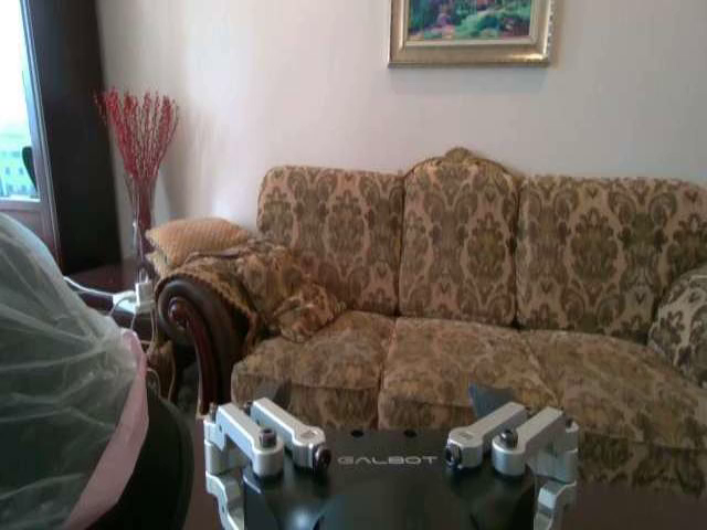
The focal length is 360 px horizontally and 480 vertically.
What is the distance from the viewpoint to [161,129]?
7.086 ft

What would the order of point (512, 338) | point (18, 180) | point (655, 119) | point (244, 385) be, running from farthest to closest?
1. point (18, 180)
2. point (655, 119)
3. point (512, 338)
4. point (244, 385)

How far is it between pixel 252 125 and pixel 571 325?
6.076 ft

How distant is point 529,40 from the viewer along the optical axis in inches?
70.03

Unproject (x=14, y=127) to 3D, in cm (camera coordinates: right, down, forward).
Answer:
(-195.4, -62.1, 203.8)

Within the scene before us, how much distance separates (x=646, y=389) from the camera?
1.146m

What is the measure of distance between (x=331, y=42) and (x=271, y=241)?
892 millimetres

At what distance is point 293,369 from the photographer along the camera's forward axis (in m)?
1.247

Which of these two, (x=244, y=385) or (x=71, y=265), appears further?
(x=71, y=265)

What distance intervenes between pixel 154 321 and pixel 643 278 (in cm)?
202.0

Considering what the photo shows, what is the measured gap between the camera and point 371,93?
1966 mm

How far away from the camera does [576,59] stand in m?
1.752

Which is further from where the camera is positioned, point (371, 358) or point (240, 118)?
point (240, 118)

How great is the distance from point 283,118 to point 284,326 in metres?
1.079

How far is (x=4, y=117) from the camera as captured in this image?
6.615ft

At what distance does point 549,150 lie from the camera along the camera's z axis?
1828 millimetres

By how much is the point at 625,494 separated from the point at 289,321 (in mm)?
1080

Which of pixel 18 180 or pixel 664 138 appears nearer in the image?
pixel 664 138

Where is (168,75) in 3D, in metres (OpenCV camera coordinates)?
(-1.158, -0.906, 2.186)

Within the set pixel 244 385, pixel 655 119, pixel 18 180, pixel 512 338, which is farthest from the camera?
pixel 18 180

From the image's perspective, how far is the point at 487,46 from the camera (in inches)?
71.69

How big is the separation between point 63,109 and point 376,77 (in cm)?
177.2

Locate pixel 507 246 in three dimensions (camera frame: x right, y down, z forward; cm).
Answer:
(68.8, -8.8, 164.0)
